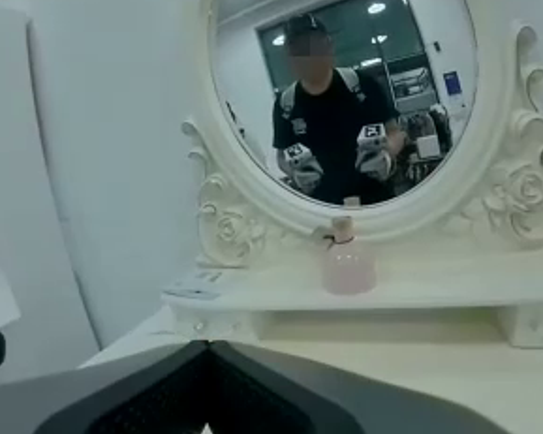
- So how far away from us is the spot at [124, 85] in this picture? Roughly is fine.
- Somewhere near 61 centimeters.
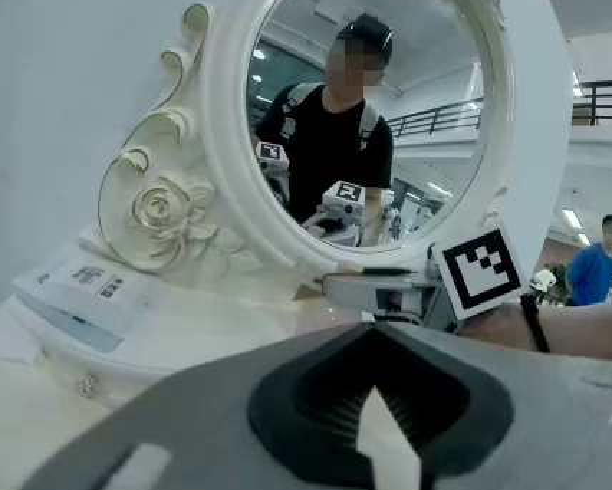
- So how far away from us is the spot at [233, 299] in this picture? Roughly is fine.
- Somewhere near 29 centimeters.
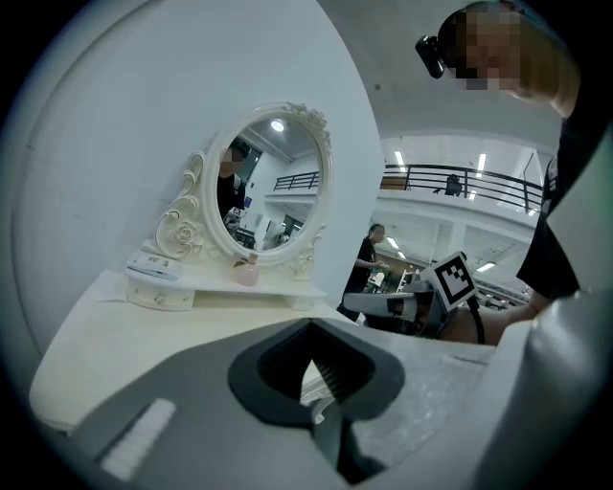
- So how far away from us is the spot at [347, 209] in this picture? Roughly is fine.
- Somewhere near 86 centimeters.
